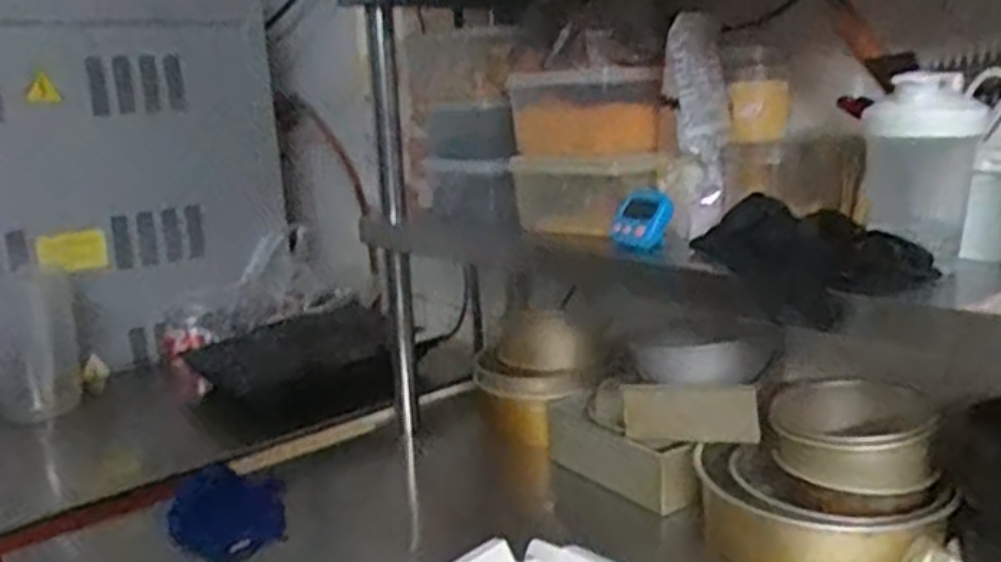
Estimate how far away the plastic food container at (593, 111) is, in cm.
94.5
